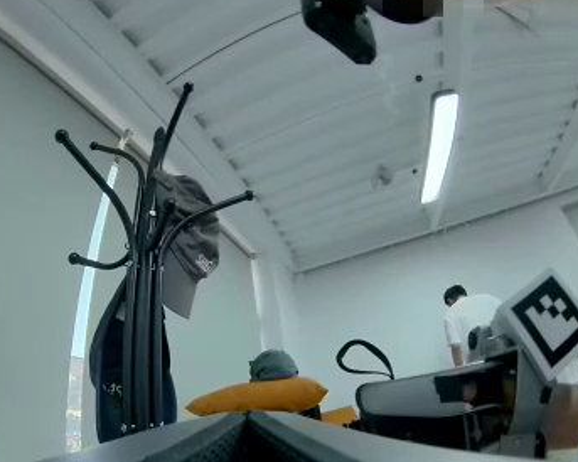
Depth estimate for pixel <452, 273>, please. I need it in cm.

298.2 centimeters.

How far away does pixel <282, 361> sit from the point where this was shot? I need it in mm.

924 millimeters.

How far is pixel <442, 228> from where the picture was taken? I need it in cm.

318.8 centimeters.

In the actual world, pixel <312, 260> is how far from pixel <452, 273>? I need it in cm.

181.4 centimeters.

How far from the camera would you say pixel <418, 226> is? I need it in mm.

3283 millimeters.

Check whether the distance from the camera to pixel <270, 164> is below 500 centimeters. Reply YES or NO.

YES.

